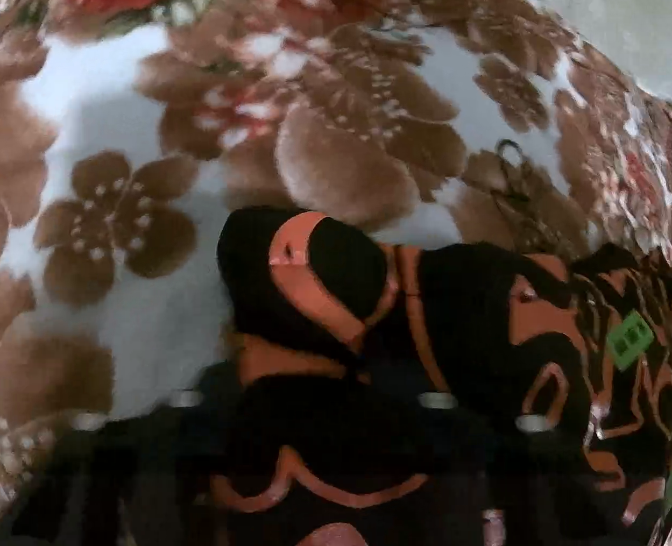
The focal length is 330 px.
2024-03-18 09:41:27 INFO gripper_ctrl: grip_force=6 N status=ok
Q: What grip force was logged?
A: 6 N
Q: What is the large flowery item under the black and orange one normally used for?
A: Keeping warm or covering a bed
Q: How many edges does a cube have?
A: 12 edges
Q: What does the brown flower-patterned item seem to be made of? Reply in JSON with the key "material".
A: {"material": "soft fabric"}
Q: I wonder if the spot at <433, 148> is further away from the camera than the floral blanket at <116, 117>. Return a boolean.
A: true
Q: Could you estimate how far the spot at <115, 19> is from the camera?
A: approx. 0.124 m
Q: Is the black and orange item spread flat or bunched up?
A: The black and orange item is bunched up.
